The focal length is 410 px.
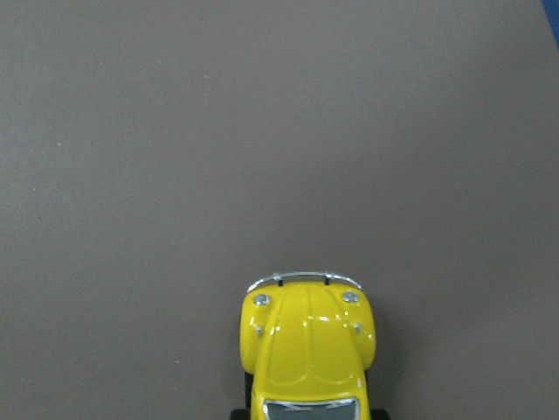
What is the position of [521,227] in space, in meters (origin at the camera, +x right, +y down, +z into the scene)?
(0.116, 0.007, 0.194)

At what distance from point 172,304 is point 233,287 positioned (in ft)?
0.09

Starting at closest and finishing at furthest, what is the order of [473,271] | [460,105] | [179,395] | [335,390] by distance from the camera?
[335,390] → [179,395] → [473,271] → [460,105]

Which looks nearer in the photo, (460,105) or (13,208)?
(13,208)

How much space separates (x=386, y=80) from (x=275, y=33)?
2.45 inches

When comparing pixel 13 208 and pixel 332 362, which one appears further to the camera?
pixel 13 208

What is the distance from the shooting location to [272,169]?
192 mm

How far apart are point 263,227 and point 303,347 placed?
73mm

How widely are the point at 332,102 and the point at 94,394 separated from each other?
6.63 inches

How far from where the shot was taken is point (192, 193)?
0.19m

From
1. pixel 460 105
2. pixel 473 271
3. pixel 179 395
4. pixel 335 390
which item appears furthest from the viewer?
pixel 460 105

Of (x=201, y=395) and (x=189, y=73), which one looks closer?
(x=201, y=395)

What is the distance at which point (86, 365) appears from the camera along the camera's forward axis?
0.17 metres

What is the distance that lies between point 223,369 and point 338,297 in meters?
0.07

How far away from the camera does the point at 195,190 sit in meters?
0.19

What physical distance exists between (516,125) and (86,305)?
0.731 ft

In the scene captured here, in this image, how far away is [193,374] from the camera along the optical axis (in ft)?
0.55

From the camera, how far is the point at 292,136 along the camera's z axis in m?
0.20

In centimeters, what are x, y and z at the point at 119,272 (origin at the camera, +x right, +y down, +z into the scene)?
(-7.0, 2.6, 17.6)

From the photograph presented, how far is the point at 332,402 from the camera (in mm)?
119

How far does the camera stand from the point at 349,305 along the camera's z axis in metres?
0.14

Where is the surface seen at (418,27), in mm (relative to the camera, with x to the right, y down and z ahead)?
(75, -99, 218)

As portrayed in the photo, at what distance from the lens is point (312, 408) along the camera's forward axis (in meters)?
0.12
